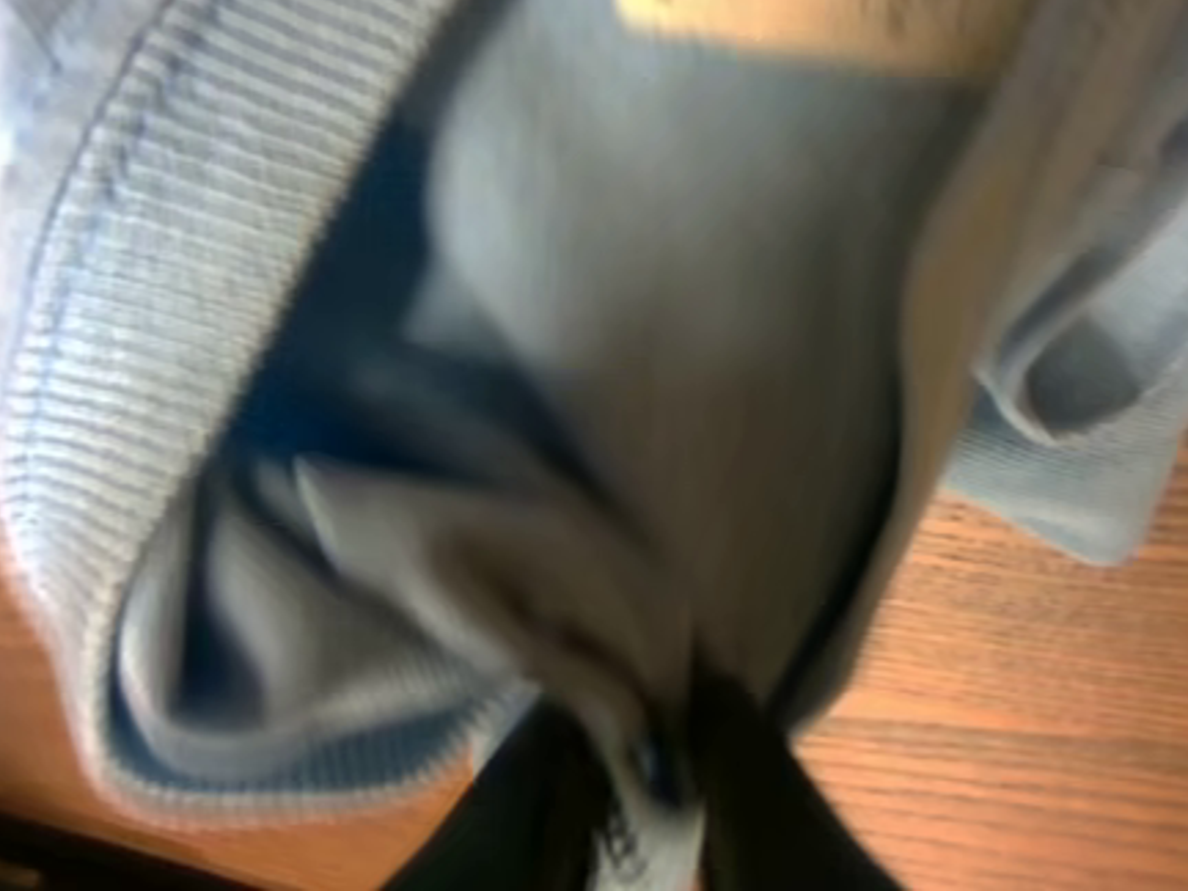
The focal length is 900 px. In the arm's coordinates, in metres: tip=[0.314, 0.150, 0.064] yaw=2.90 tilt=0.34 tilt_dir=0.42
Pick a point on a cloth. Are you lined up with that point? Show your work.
Cloth: at (468, 323)
Where the gripper would land: (638, 719)
Offset right in the image ≈ -0.029 m
Offset up in the image ≈ 0.028 m
Image right, in the arm's axes = (cos(yaw), sin(yaw)) = (cos(2.90), sin(2.90)) = (-0.971, 0.239)
Image up, in the arm's axes = (-sin(yaw), cos(yaw)) = (-0.239, -0.971)
Move = offset right * image right + offset up * image up = -0.029 * (-0.971, 0.239) + 0.028 * (-0.239, -0.971) = (0.021, -0.034) m
New position = tip + move = (0.314, 0.150) + (0.021, -0.034) = (0.335, 0.116) m
Length of the move = sqrt(0.021^2 + (-0.034)^2) = 0.040 m
Lined up (within 0.02 m)? 0.040 >= 0.02, so no
